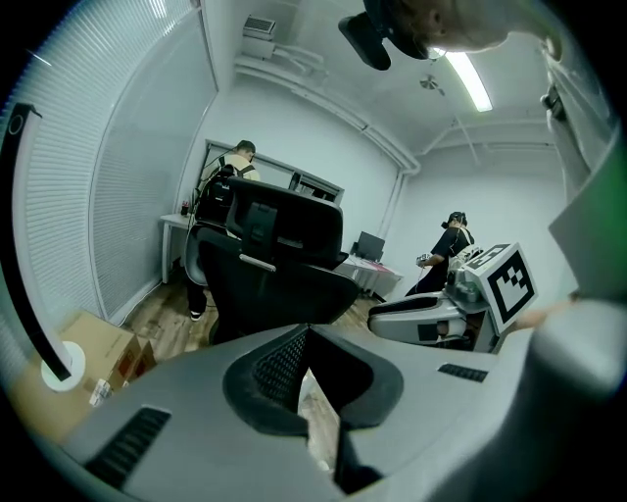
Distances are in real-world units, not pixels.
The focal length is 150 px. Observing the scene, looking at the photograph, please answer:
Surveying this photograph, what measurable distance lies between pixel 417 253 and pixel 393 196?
1.270m

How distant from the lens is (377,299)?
3067 millimetres

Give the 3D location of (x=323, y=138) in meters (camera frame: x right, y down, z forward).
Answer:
(0.207, -1.796, 2.010)

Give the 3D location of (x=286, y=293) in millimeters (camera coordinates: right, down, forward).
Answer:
(-67, 117, 401)

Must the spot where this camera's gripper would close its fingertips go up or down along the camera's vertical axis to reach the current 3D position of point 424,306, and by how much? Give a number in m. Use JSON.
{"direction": "down", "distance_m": 0.023}

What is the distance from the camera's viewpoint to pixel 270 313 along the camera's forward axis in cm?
45.3

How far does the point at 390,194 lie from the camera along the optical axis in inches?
108.87

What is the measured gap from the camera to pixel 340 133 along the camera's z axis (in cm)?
205.4

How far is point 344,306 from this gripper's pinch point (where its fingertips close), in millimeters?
311

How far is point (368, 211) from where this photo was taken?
2683 mm

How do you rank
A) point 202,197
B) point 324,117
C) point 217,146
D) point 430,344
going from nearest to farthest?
point 430,344 < point 202,197 < point 217,146 < point 324,117

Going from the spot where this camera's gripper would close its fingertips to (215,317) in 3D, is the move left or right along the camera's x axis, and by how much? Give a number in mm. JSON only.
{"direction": "left", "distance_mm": 941}

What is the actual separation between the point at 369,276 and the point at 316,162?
2.503 m

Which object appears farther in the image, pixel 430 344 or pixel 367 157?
pixel 367 157

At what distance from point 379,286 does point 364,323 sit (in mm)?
1233

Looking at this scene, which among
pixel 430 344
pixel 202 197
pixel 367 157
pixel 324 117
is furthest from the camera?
pixel 367 157

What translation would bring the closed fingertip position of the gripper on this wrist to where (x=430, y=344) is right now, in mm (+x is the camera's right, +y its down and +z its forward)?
(119, 45, 6)

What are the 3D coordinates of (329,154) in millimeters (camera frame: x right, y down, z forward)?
(305, -1570, 2123)

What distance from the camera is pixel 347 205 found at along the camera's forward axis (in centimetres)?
249.7

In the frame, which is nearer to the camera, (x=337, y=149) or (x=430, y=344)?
(x=430, y=344)

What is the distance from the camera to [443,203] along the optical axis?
2.046 metres

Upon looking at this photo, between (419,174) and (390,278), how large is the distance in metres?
2.321

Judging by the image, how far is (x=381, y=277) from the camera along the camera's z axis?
3035 mm

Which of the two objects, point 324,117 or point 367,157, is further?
point 367,157

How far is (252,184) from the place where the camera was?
26.1 centimetres

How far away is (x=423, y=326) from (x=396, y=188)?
3.410 meters

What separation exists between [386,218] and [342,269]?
1.472 meters
